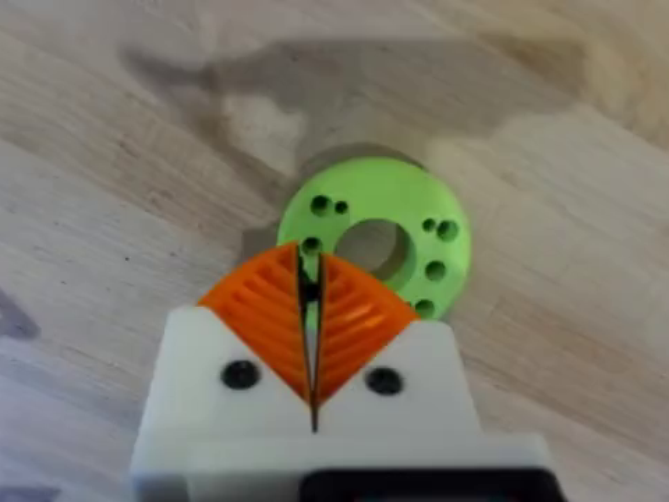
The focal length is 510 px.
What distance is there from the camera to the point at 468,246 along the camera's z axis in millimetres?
235

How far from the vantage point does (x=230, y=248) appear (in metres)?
0.243

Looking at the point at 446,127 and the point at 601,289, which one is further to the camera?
the point at 601,289

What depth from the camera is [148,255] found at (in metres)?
0.240

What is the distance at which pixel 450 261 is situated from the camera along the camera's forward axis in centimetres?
23.5

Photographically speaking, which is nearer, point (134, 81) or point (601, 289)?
point (134, 81)

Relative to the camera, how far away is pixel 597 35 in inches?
9.22

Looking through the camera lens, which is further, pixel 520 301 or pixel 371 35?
pixel 520 301

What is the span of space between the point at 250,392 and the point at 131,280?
138 mm

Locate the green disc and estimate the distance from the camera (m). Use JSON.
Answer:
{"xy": [375, 250], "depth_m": 0.248}

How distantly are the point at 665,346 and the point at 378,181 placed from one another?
183mm

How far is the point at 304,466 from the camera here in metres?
0.103

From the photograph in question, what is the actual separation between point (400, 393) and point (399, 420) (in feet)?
0.035

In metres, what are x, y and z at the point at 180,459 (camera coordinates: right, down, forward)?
(-0.033, 0.045, 0.108)

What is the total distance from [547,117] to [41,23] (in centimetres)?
22.9

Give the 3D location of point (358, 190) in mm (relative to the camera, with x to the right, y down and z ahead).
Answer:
(10, -26, 222)

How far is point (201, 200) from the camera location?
0.774ft

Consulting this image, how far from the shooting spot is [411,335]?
0.524 feet
